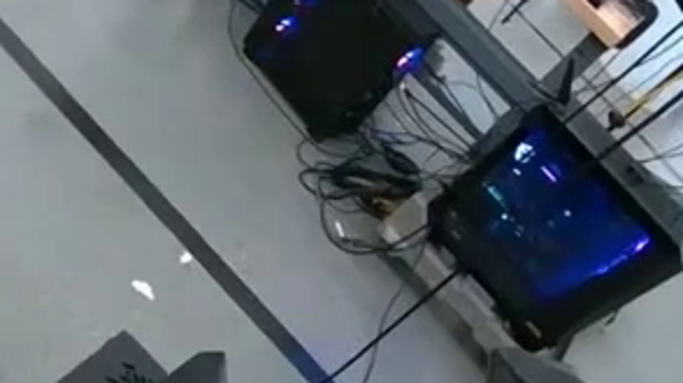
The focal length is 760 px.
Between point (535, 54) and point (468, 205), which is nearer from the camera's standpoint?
point (468, 205)

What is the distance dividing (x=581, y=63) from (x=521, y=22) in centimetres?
91.7

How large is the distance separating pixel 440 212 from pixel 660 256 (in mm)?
646

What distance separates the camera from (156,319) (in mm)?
1718

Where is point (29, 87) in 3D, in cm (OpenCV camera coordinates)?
(-83.2, -27.7, 195.9)

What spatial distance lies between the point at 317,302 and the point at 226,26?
47.44 inches

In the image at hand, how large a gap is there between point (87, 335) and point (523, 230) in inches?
53.76

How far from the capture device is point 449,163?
113.77 inches

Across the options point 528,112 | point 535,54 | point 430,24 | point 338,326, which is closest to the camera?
point 338,326

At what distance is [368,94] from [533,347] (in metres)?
0.985

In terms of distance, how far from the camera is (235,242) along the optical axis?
2.064 meters

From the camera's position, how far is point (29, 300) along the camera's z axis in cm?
153.8

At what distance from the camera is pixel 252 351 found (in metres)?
1.840

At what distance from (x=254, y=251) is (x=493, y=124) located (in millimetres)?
1292

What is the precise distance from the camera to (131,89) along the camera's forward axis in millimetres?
2216

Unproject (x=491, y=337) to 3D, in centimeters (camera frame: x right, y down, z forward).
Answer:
(47.1, 46.8, 240.4)

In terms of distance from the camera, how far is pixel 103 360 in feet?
2.830

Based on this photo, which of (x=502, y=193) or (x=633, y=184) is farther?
(x=502, y=193)

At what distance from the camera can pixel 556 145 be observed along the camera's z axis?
2.250 m

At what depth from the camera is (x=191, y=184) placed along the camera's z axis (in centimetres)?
210.7

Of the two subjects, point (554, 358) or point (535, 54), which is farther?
point (535, 54)

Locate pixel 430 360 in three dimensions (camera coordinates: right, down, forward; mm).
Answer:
(265, 513, 2259)

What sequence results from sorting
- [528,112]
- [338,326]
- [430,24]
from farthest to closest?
[430,24], [528,112], [338,326]
